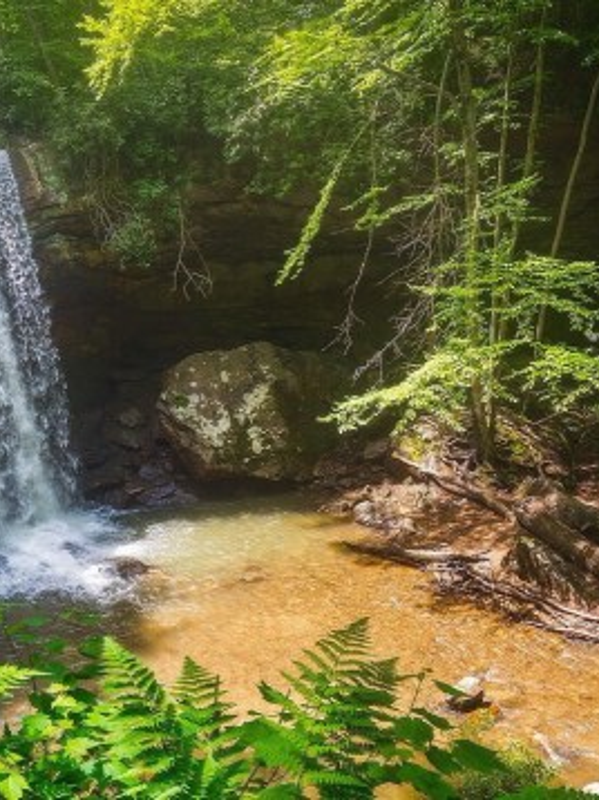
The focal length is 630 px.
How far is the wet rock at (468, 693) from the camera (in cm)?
483.0
